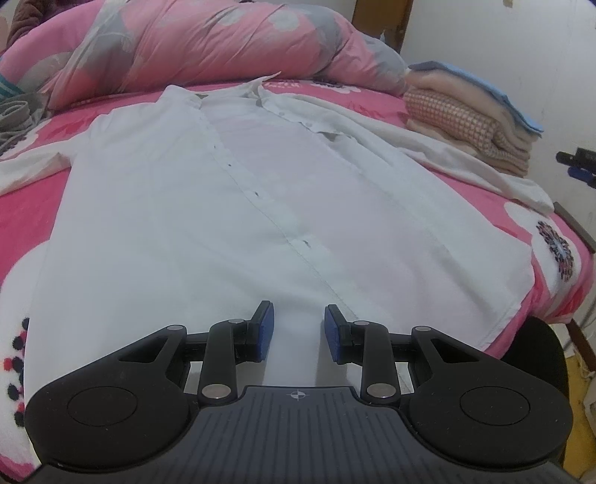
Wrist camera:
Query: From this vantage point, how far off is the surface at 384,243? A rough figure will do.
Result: 22 cm.
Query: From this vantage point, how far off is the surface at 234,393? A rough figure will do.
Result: 6 cm.
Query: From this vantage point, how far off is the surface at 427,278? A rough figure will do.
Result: 20 cm.
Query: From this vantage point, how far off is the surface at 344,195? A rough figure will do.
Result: 27 cm.
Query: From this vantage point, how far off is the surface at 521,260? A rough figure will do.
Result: 21 cm.
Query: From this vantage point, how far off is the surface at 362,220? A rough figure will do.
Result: 24 cm.
